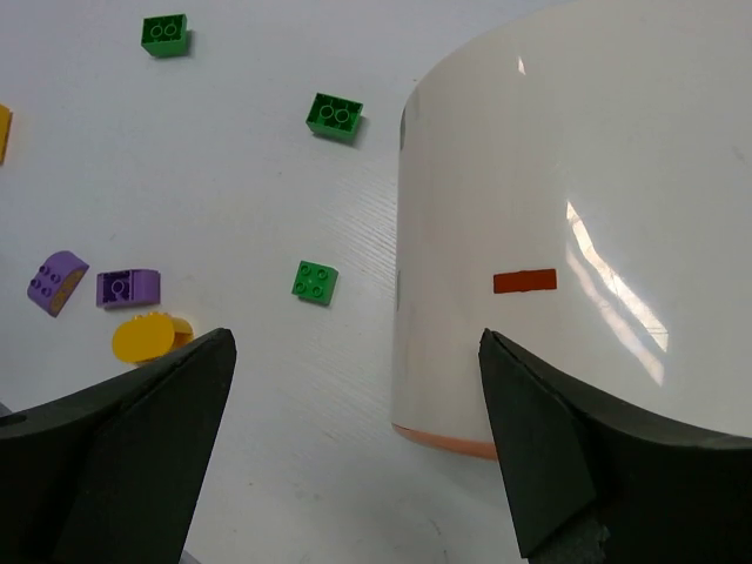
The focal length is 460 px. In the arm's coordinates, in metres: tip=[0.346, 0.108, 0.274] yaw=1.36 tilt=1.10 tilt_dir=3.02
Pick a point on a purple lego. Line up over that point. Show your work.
Purple lego: at (61, 273)
Spot straight below the gripper: (418, 367)
Error right in the picture ≈ -0.353 m
Error up in the picture ≈ 0.091 m
Picture right, in the arm's axes = (cos(yaw), sin(yaw)) = (cos(1.36), sin(1.36)) = (0.209, 0.978)
Picture up, in the arm's axes = (-sin(yaw), cos(yaw)) = (-0.978, 0.209)
Move = error right * picture right + error up * picture up = -0.353 * (0.209, 0.978) + 0.091 * (-0.978, 0.209) = (-0.163, -0.326) m
Goal = tip + move = (0.346, 0.108) + (-0.163, -0.326) = (0.183, -0.218) m
Distance to move = sqrt((-0.163)^2 + (-0.326)^2) = 0.364 m
Lined up before the move (within 0.02 m)? 0.364 >= 0.02, so no
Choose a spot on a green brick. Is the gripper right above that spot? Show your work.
Green brick: at (317, 279)
Spot straight below the gripper: (418, 367)
Error right in the picture ≈ -0.086 m
Error up in the picture ≈ 0.077 m
Picture right, in the arm's axes = (cos(yaw), sin(yaw)) = (cos(1.36), sin(1.36)) = (0.209, 0.978)
Picture up, in the arm's axes = (-sin(yaw), cos(yaw)) = (-0.978, 0.209)
Move = error right * picture right + error up * picture up = -0.086 * (0.209, 0.978) + 0.077 * (-0.978, 0.209) = (-0.093, -0.068) m
Goal = tip + move = (0.346, 0.108) + (-0.093, -0.068) = (0.253, 0.040) m
Distance to move = sqrt((-0.093)^2 + (-0.068)^2) = 0.115 m
Lined up (within 0.02 m)? 0.115 >= 0.02, so no
